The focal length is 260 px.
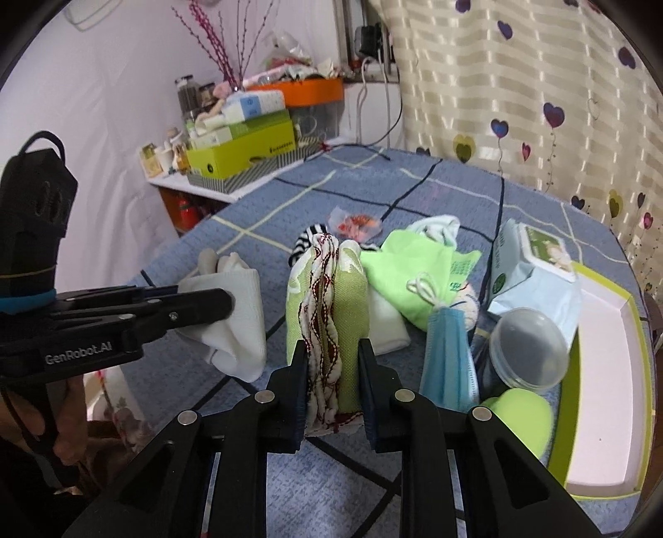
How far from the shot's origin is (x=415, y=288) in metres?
0.21

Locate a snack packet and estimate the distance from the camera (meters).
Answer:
(354, 223), 0.314 meters

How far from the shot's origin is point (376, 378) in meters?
0.09

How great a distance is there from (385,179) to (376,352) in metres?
0.37

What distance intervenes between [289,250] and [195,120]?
0.85m

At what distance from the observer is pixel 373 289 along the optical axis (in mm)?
229

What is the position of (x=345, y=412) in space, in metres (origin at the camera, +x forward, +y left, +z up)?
(0.100, -0.007, -0.057)

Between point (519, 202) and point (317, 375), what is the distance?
1.670ft

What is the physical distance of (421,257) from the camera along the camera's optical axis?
218 mm

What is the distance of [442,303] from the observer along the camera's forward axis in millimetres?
189

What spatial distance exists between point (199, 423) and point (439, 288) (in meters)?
0.19

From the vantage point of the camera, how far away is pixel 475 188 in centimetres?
42.9

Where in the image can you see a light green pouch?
[414,269]

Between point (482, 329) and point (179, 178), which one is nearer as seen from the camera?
point (482, 329)

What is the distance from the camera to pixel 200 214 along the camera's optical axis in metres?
0.97

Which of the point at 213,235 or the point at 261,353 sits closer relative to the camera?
the point at 261,353

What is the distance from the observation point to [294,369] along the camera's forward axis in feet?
0.31

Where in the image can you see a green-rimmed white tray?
(605, 372)

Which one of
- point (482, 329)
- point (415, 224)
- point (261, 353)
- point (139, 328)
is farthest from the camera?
point (415, 224)

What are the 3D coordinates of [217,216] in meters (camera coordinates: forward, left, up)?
(0.413, 0.202, 0.116)
